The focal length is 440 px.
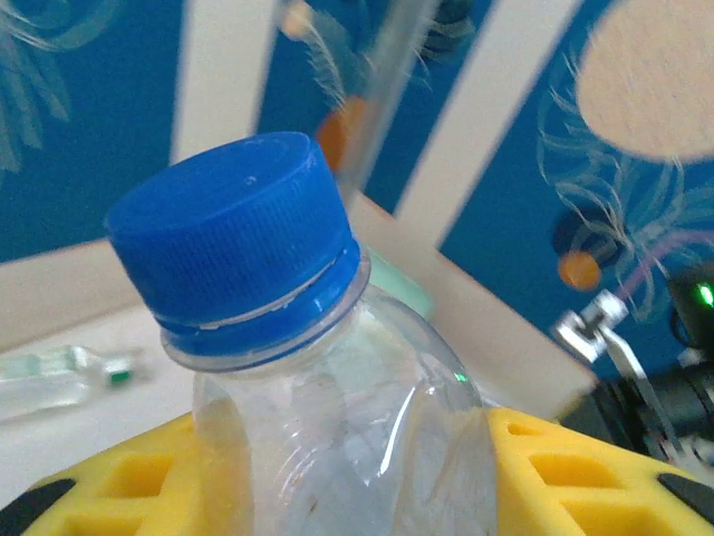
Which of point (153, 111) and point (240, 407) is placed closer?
point (240, 407)

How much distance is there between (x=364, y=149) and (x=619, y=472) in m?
0.86

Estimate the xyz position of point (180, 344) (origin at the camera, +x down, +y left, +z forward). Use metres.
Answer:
(0.012, 0.028, 0.069)

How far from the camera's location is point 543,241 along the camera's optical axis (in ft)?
2.39

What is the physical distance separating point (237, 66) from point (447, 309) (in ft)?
1.89

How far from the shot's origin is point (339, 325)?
0.07 m

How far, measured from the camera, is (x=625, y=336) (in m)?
0.69

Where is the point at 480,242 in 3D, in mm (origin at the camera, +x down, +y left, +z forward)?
(-45, -223, 799)

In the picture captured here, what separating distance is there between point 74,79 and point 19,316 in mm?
321

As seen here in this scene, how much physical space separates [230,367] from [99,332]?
26.19 inches

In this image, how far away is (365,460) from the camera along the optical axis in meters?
0.06

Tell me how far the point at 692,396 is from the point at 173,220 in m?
0.41

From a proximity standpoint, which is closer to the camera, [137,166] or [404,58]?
[137,166]

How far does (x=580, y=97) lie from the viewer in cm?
63.6

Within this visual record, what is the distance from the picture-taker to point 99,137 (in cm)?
50.1

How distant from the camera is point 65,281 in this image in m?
0.58

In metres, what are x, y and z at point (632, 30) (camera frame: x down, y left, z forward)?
(-0.313, -0.364, 0.575)

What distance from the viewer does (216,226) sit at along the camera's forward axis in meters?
0.06

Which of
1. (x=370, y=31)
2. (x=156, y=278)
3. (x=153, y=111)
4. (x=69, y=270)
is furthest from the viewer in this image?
(x=370, y=31)

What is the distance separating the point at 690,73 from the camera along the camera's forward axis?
1.808ft

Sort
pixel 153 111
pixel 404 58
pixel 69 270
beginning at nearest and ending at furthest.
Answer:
pixel 153 111
pixel 69 270
pixel 404 58

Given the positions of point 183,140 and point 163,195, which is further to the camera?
point 183,140

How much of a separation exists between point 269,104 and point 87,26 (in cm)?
26.9
